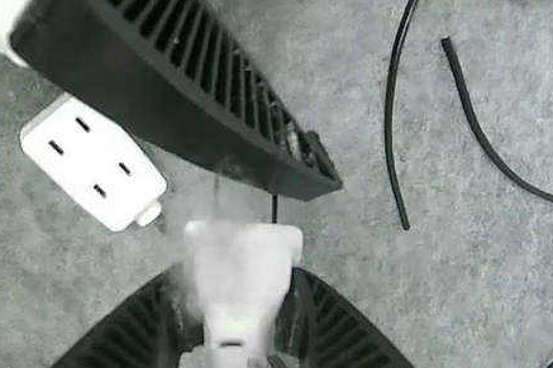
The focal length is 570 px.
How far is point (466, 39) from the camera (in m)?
0.276
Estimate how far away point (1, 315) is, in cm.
22.4
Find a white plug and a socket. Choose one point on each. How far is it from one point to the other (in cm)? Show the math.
White plug: at (238, 257), depth ≈ 11.7 cm
Socket: at (93, 161), depth ≈ 20.6 cm
Offset in the image plane ≈ 6.4 cm
Depth offset = 20.6 - 11.7 = 8.9 cm
Total distance = √(offset in the image plane² + depth offset²) = √(6.4² + 8.9²) = 11.0 cm
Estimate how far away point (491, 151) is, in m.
0.285
